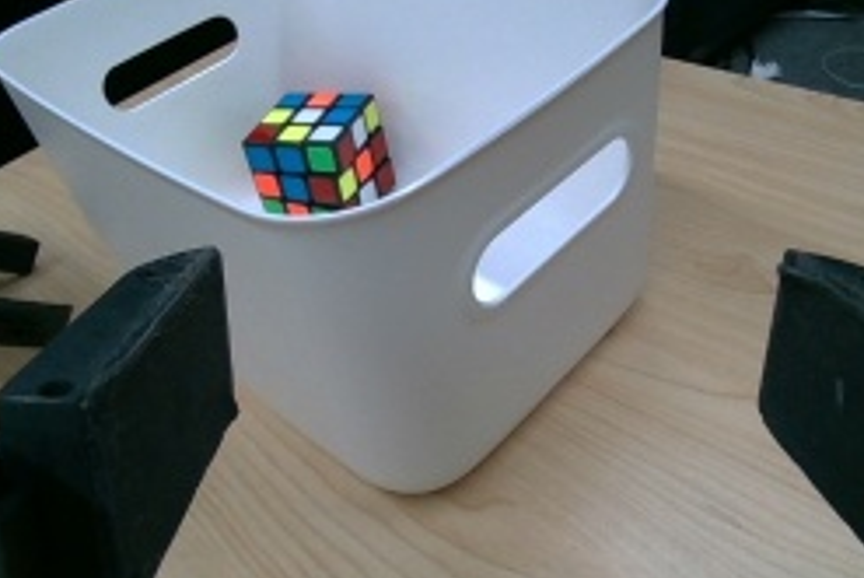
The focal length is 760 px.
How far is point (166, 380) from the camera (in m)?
0.08
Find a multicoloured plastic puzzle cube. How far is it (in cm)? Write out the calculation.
Position in the image: (316, 148)
Endpoints: (251, 165), (384, 135)
Apparent size = √((384 - 251)² + (165 - 135)²) = 136 px
Actual size ≈ 7.6 cm
Distance from the camera = focal length · actual size / apparent size = 760 · 7.6 / 136 = 42.5 cm
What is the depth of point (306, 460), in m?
0.32
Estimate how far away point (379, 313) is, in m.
0.22
